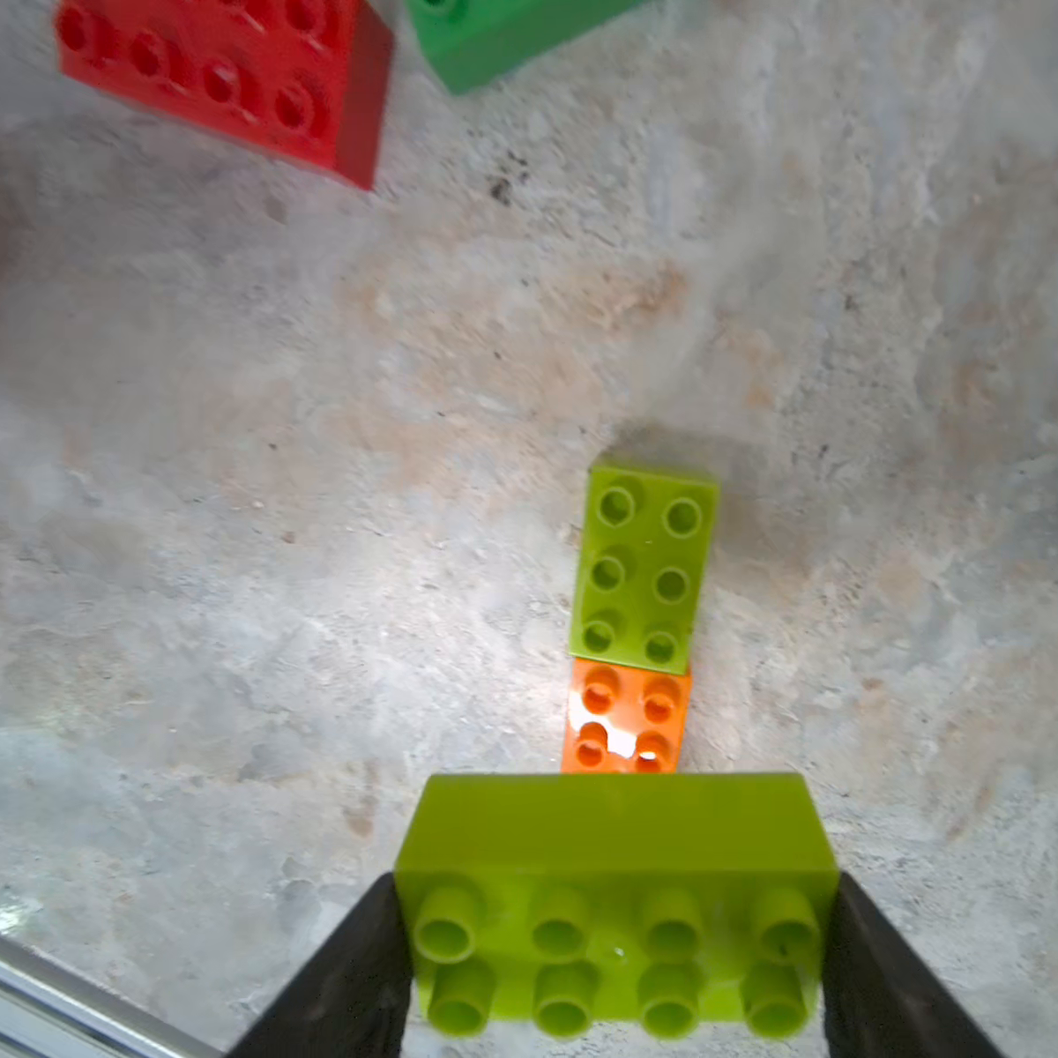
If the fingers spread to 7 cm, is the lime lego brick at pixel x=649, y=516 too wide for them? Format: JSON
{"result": false}

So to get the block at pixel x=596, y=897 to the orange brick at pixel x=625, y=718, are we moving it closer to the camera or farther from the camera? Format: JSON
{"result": "farther"}

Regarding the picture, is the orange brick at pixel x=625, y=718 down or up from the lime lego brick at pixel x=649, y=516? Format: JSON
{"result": "down"}

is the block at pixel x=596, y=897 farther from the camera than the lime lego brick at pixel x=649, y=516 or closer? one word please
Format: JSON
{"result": "closer"}

